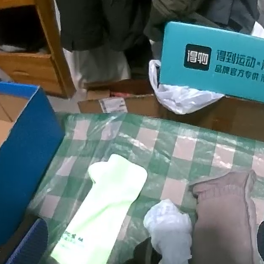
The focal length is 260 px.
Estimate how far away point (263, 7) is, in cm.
43.0
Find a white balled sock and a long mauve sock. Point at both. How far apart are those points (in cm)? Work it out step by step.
White balled sock: pixel (170, 237), depth: about 26.4 cm
Long mauve sock: pixel (225, 254), depth: about 25.4 cm
Difference across the image: about 6.2 cm
Depth difference = 26.4 - 25.4 = 1.0 cm
Total distance = sqrt(difference across the image^2 + depth difference^2) = sqrt(6.2^2 + 1.0^2) = 6.3 cm
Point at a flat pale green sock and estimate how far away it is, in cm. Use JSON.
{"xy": [103, 216], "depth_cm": 32.3}
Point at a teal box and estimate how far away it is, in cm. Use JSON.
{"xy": [241, 69], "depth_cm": 47.2}
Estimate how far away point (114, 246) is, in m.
0.308
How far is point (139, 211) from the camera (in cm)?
33.5
